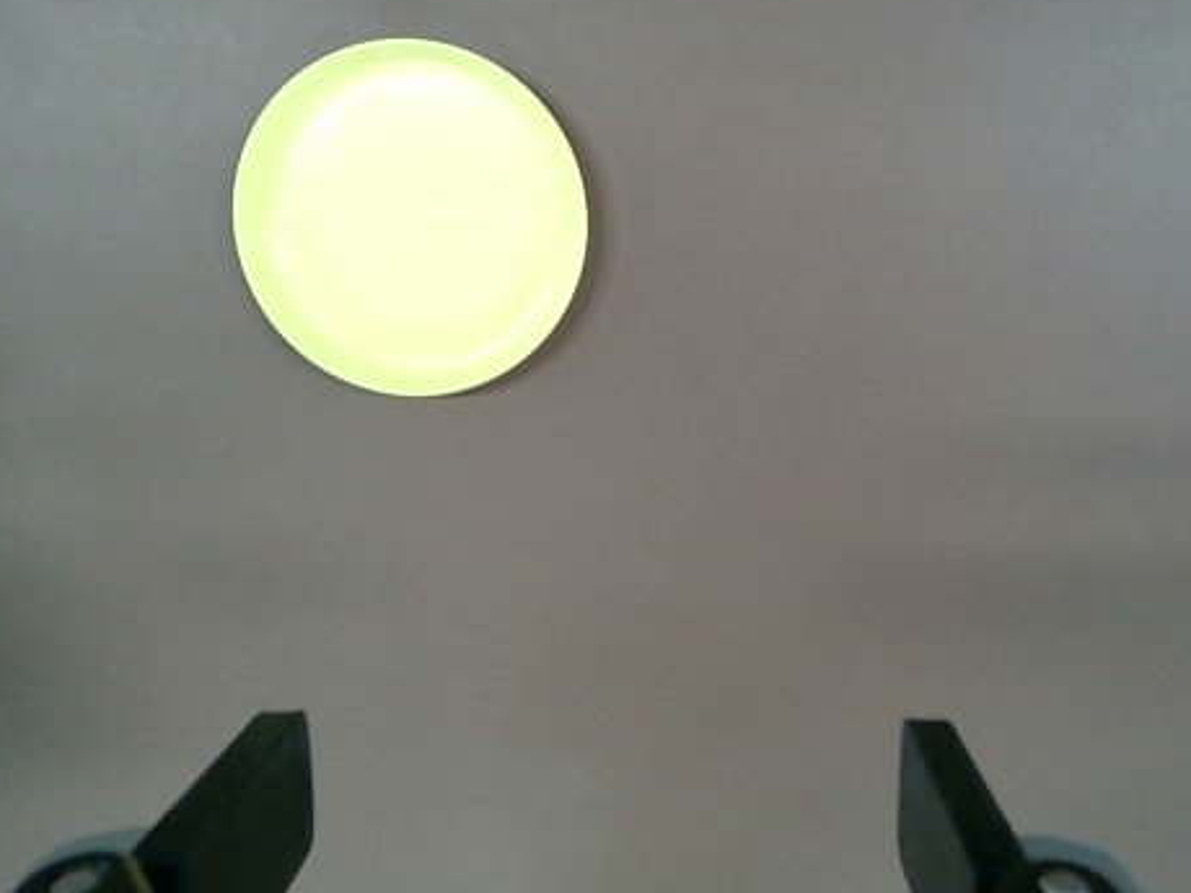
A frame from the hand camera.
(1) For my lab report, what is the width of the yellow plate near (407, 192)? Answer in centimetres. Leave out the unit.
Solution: 18.4
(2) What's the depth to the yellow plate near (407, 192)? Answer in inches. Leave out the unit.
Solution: 20.9
